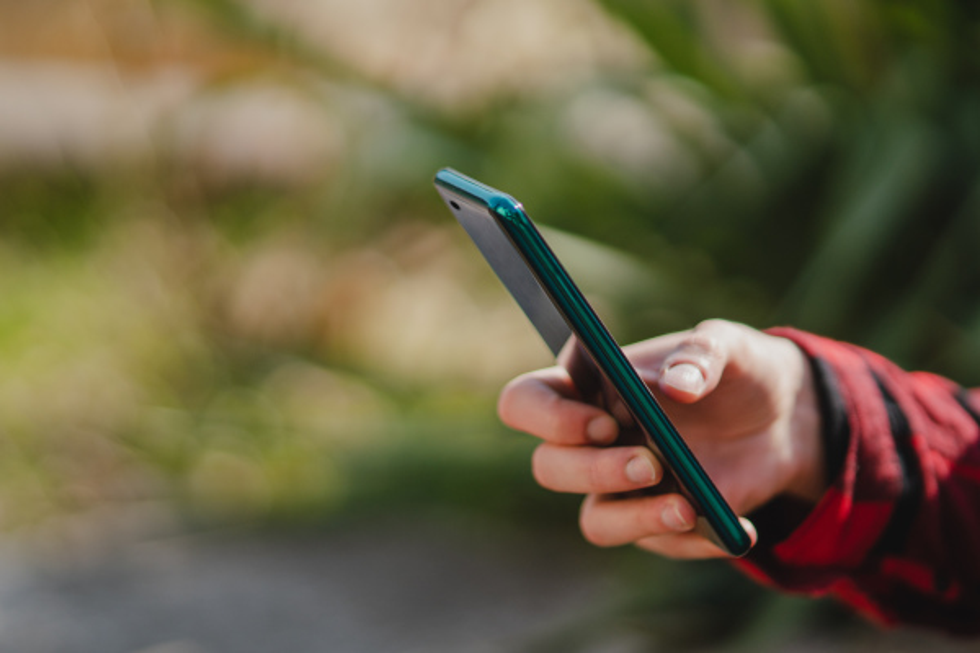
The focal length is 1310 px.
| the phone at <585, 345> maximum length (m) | 0.15 |
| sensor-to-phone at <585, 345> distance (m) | 0.40 |
